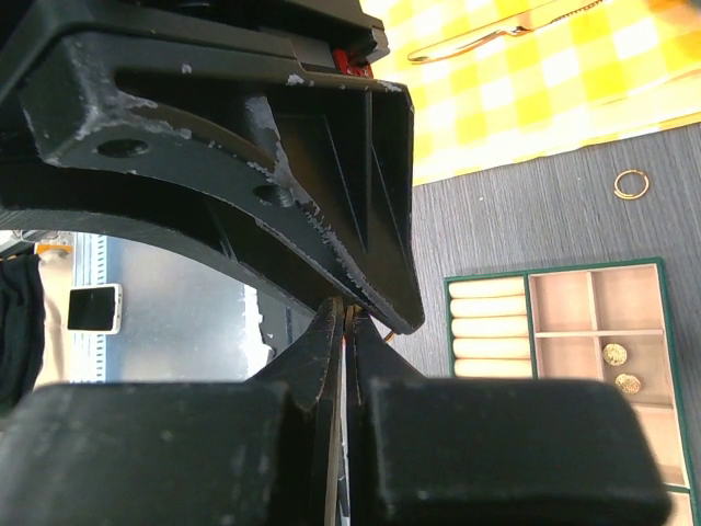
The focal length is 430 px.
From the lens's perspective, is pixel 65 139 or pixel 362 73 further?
pixel 362 73

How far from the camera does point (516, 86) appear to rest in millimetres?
365

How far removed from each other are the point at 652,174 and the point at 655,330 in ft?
0.371

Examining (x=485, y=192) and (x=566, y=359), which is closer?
(x=566, y=359)

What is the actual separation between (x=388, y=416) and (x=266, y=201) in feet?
0.228

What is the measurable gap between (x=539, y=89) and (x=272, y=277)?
12.74 inches

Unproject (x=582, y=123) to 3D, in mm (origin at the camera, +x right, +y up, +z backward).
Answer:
(180, 109, -333)

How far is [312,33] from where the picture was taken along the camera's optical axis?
107 mm

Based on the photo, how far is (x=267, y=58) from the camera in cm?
9.3

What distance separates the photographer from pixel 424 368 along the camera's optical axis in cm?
39.3

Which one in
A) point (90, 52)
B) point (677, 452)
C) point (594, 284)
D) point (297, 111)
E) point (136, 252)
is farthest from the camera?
point (136, 252)

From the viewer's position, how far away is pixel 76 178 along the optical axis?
0.091 meters

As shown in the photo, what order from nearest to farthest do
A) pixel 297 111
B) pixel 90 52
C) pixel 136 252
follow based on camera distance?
pixel 90 52
pixel 297 111
pixel 136 252

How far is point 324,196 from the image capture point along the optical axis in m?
0.125

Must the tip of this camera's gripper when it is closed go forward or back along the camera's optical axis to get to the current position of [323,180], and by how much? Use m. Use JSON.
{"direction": "back", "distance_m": 0.024}

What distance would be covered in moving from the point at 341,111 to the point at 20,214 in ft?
0.270

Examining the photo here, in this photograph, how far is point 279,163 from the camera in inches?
3.79

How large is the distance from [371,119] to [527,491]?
4.89 inches

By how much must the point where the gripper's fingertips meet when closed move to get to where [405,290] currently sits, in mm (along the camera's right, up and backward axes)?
(22, 8, -6)

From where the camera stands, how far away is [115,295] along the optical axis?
0.684 meters

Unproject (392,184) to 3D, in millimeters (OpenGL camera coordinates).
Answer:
(14, 27, -147)

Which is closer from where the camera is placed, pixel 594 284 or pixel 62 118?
pixel 62 118

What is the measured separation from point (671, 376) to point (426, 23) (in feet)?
1.201

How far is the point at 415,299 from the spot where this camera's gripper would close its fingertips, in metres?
0.029

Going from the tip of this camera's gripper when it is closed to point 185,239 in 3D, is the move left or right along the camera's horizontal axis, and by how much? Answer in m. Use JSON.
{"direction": "left", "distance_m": 0.042}

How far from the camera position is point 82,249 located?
776 millimetres

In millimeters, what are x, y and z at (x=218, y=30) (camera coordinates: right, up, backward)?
(-26, 45, -83)
